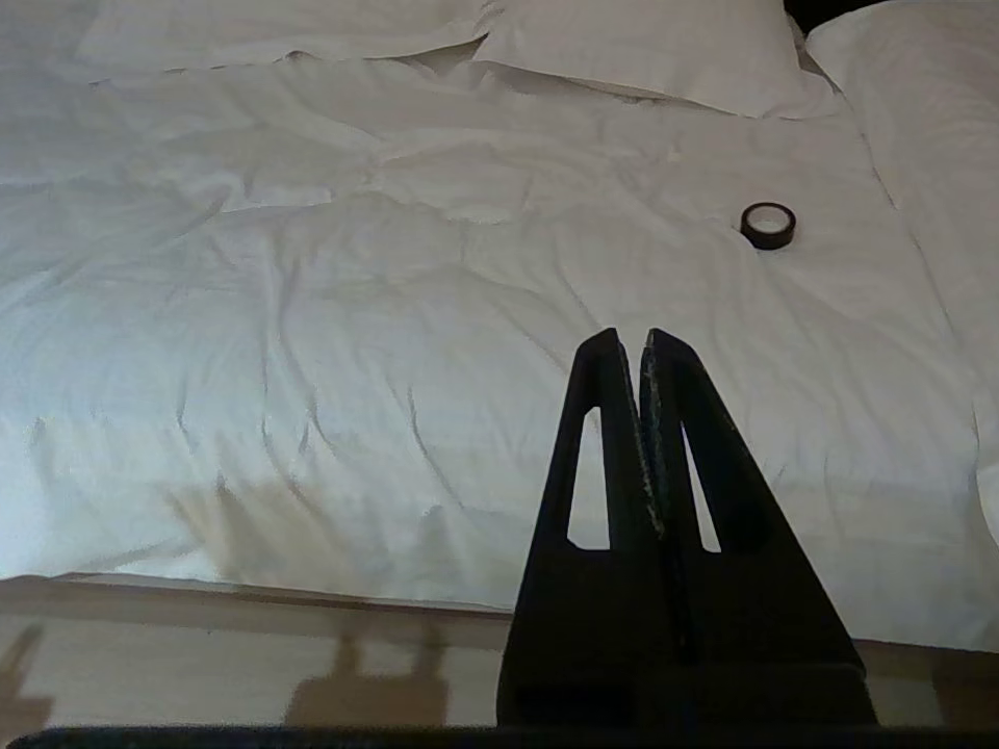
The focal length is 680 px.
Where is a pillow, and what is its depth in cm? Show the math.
Position in the image: (696, 50)
Endpoints: (475, 59), (796, 59)
Size in pixels = 796 − 475 = 321 px
True size ≈ 41.7 cm
Depth = focal length × true size / size in pixels = 680 × 41.7 / 321 = 88.3 cm
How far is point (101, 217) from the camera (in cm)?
68.9
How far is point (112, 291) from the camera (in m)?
0.60
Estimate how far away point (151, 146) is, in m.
0.80
